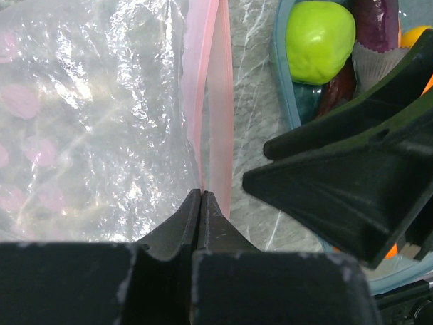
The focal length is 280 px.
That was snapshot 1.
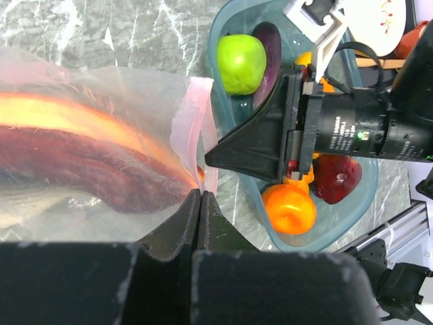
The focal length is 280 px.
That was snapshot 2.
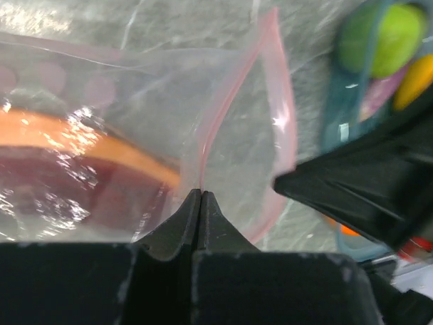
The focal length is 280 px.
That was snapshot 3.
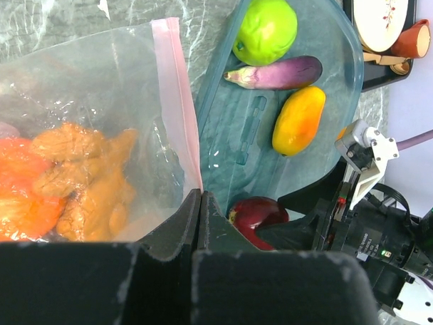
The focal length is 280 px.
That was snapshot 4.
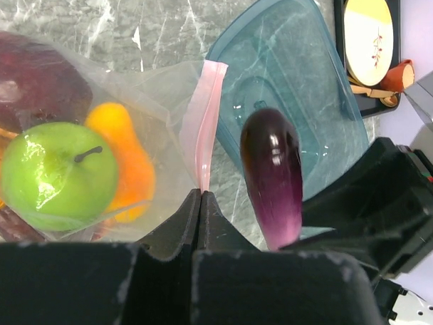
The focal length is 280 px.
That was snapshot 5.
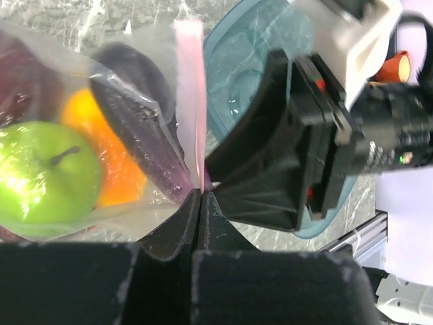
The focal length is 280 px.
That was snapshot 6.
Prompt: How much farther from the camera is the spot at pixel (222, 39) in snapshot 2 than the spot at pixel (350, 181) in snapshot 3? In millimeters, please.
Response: 169 mm

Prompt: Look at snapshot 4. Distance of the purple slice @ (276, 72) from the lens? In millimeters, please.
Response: Around 371 mm

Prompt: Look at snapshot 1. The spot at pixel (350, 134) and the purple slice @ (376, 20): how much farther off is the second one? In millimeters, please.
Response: Around 89 mm

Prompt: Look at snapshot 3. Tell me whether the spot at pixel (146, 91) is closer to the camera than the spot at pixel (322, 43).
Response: Yes

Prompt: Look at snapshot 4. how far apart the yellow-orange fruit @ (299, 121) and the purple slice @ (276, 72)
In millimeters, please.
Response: Around 82 mm

